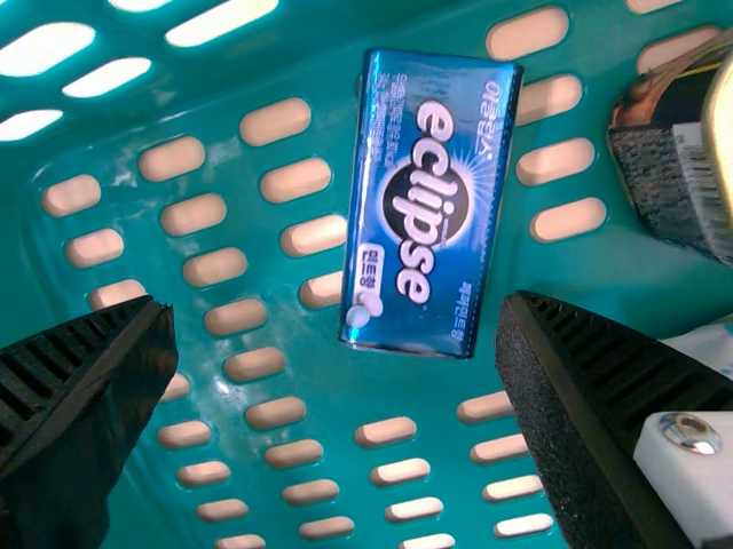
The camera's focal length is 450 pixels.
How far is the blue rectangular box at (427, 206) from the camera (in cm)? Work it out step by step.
Real size ≈ 7.7 cm
Endpoints: (412, 351), (444, 56)
Size in the image = √((444 − 412)² + (351 − 56)²) = 297 px
Distance from the camera = focal length × real size ÷ size in the image = 450 × 7.7 ÷ 297 = 11.7 cm
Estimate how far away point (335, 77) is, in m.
0.130
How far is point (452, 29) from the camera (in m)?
0.125
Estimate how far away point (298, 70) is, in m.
0.130
